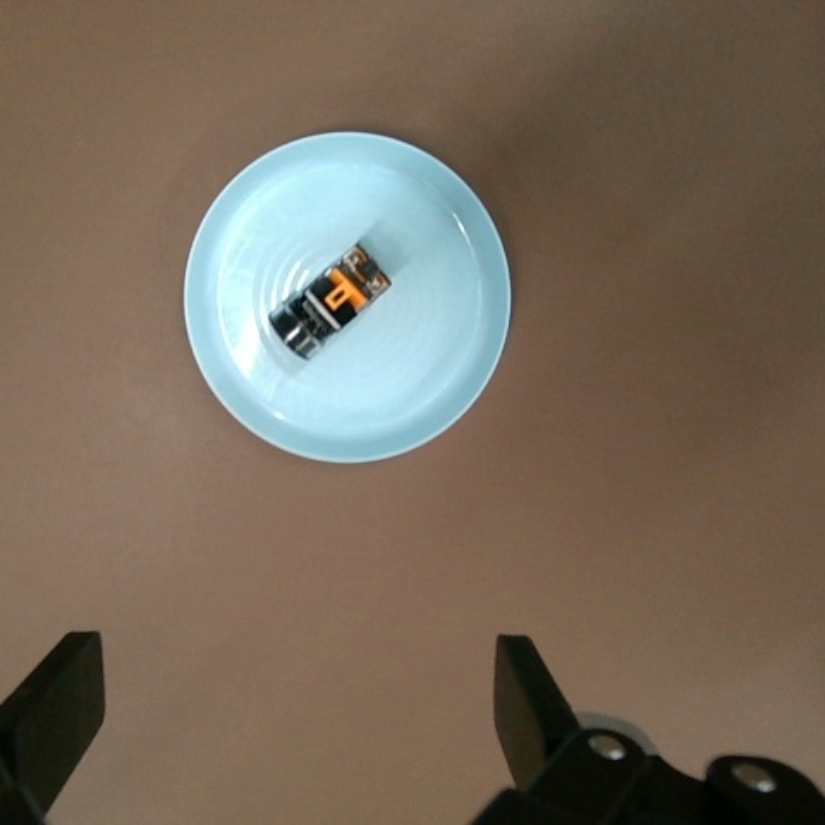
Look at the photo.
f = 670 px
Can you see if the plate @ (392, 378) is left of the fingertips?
no
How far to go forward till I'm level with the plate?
about 9.6 inches
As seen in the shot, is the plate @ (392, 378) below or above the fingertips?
above
